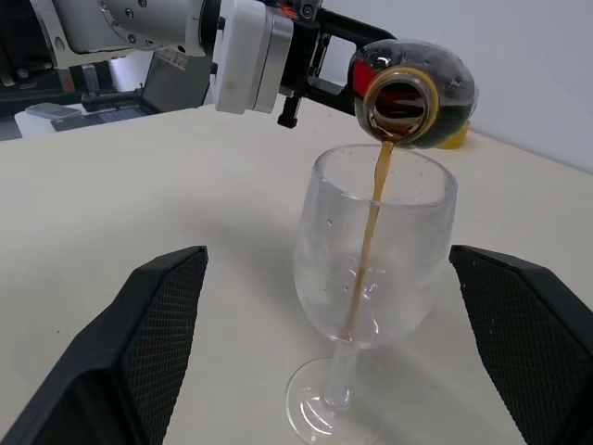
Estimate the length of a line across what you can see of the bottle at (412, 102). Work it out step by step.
Actual span ≈ 4.3 cm
Endpoints: (412, 41), (412, 146)
Apparent span = 146 − 41 = 105 px
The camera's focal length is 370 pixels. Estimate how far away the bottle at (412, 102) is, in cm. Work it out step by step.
Distance = focal length × actual span ÷ apparent span = 370 × 4.3 ÷ 105 = 15.2 cm
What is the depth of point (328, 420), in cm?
23.9
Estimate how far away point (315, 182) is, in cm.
14.8
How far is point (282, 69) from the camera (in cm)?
16.8
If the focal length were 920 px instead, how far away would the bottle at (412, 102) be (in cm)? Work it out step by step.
Distance = focal length × actual span ÷ apparent span = 920 × 4.3 ÷ 105 = 37.7 cm
